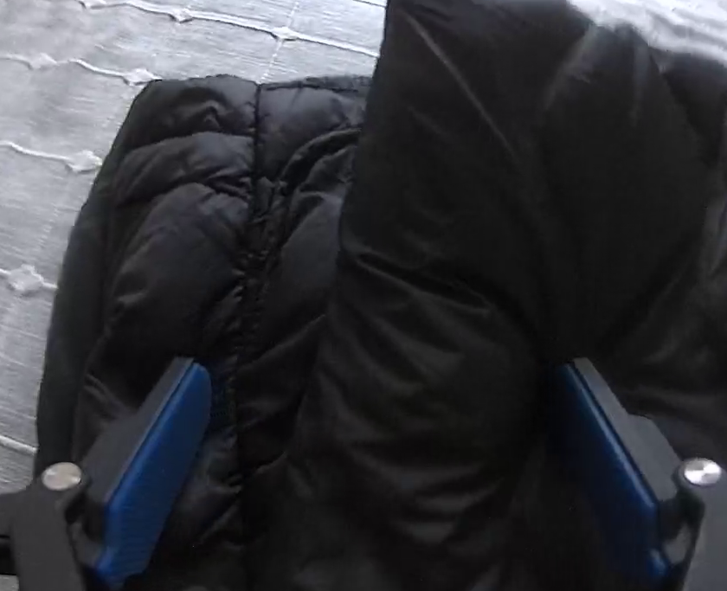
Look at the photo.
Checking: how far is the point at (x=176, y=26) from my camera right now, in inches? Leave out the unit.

11

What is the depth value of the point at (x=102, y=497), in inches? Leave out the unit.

3

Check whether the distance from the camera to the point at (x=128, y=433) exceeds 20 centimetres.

No

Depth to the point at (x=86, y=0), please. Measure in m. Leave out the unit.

0.29

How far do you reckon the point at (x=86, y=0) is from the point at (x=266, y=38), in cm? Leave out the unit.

14

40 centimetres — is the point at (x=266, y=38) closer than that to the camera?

Yes

